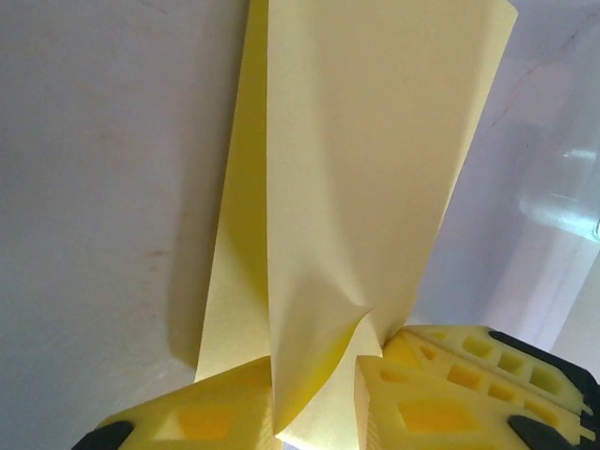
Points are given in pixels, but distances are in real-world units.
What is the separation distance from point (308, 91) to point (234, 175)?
2.2cm

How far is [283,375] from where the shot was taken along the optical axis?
8.9 cm

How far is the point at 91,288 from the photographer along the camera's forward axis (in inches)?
2.67

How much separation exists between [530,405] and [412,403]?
85 mm

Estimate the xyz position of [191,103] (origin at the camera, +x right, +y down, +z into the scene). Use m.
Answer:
(-0.018, -0.020, 0.068)

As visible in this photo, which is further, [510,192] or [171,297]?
[510,192]

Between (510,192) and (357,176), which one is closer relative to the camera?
(357,176)

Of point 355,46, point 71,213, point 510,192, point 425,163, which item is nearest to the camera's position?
point 71,213

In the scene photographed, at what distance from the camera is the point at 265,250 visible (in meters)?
0.09

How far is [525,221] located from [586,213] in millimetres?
204

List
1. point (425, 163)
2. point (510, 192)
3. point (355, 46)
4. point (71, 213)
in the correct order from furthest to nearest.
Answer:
point (510, 192) → point (425, 163) → point (355, 46) → point (71, 213)

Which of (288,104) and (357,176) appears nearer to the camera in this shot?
(288,104)

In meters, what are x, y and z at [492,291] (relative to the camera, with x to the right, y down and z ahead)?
(0.116, 0.040, 0.244)

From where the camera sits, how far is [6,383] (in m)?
0.06

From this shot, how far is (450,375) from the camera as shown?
0.14 meters

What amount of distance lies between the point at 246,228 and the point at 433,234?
0.08m

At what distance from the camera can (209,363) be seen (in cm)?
9.2

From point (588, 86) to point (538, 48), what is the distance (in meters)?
0.10

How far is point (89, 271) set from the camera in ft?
0.22

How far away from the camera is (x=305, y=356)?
10.3 centimetres

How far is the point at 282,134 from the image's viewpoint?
78 millimetres

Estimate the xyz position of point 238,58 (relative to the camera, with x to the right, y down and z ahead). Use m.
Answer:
(-0.010, -0.028, 0.069)

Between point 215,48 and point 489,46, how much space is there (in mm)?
90
